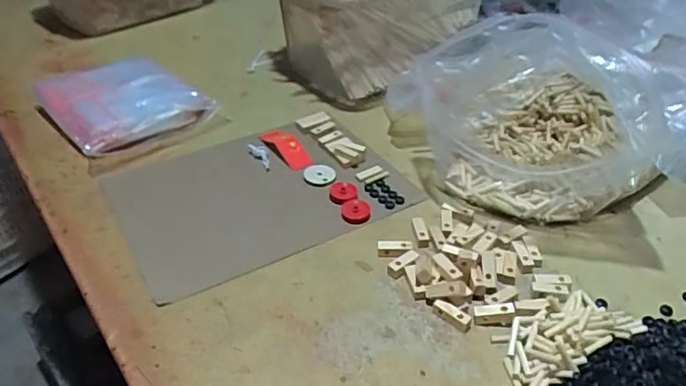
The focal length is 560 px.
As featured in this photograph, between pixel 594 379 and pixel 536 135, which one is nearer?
pixel 594 379

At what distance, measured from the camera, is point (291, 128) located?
653 millimetres

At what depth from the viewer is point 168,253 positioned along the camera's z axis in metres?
0.57

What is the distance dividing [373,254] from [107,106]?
36.6cm

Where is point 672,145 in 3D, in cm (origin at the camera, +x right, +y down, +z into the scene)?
(33.6, -4.9, 56.6)

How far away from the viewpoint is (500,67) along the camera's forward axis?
656mm

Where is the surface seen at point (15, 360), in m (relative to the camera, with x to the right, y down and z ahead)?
(-0.708, 0.362, 1.201)

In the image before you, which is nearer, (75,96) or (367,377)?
(367,377)

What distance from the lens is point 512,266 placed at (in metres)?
0.48

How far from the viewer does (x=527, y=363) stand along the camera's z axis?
40.1 centimetres

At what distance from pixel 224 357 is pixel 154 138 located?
11.68 inches

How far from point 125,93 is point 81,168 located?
121mm

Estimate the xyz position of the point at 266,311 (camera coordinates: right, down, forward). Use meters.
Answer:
(-0.062, 0.095, 0.448)

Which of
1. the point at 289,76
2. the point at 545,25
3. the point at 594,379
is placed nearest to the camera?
the point at 594,379

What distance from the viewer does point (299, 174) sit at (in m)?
0.58

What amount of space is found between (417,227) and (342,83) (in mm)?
249

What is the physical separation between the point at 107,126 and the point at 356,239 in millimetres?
312

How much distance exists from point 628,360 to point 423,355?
0.463 ft

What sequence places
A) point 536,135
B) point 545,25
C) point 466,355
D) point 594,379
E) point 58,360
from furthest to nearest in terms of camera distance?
point 58,360 → point 536,135 → point 545,25 → point 466,355 → point 594,379

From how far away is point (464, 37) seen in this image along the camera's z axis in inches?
22.39

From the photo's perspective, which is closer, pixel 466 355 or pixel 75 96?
pixel 466 355

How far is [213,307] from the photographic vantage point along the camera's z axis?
17.56 inches

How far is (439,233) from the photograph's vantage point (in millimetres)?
507
